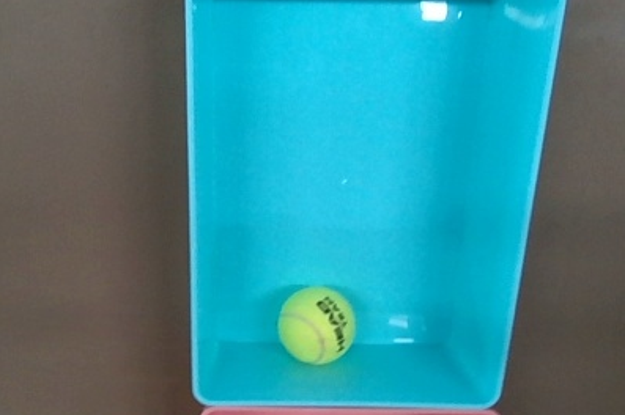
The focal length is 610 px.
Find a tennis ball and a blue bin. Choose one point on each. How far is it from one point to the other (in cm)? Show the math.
Tennis ball: at (318, 324), depth ~ 50.5 cm
Blue bin: at (372, 7), depth ~ 47.7 cm
Difference in the image plane ~ 25.5 cm
Depth difference = 50.5 - 47.7 = 2.8 cm
Distance = sqrt(difference in the image plane**2 + depth difference**2) = sqrt(25.5**2 + 2.8**2) = 25.7 cm
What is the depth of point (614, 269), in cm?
53.9
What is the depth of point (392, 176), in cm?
52.0
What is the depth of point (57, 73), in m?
0.494
